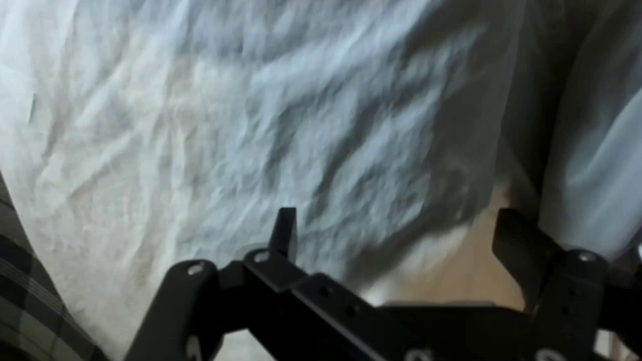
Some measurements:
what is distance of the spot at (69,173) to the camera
Approx. 22.7 cm
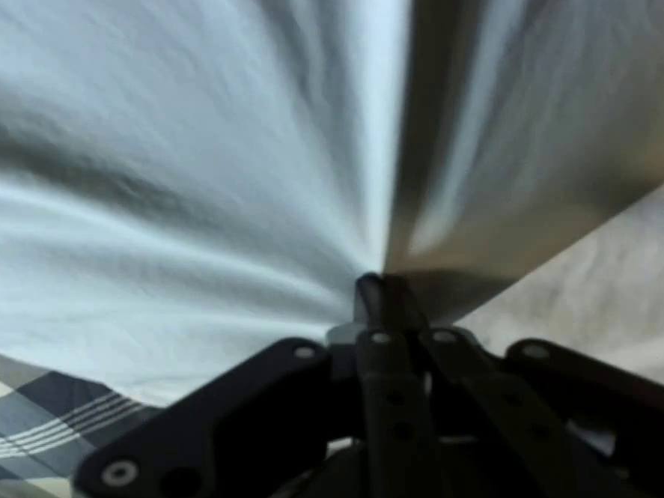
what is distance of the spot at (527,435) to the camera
Approx. 9.2 cm
